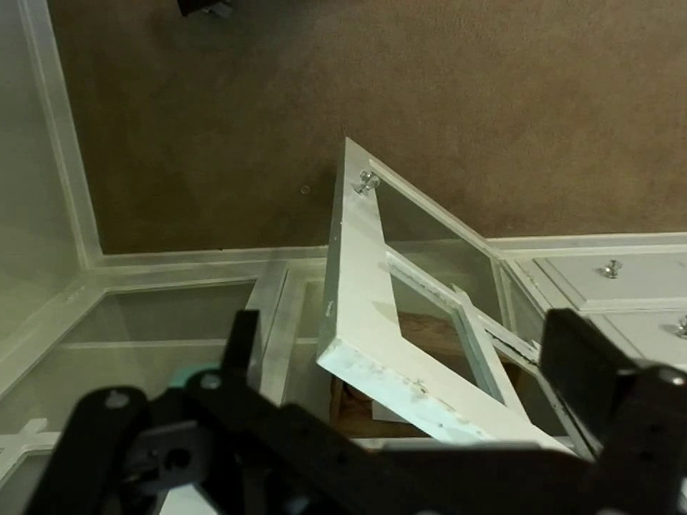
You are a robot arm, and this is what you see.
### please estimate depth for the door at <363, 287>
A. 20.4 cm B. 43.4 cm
B. 43.4 cm

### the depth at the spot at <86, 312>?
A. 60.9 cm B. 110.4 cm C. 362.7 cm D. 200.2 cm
B. 110.4 cm

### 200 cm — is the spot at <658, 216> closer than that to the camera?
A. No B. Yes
B. Yes

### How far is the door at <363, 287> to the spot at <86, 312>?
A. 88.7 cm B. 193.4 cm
A. 88.7 cm

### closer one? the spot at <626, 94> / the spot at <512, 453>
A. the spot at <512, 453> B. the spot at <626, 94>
A. the spot at <512, 453>

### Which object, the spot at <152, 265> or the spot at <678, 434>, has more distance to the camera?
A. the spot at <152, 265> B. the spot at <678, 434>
A. the spot at <152, 265>

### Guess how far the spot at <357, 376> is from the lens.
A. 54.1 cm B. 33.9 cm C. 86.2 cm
B. 33.9 cm

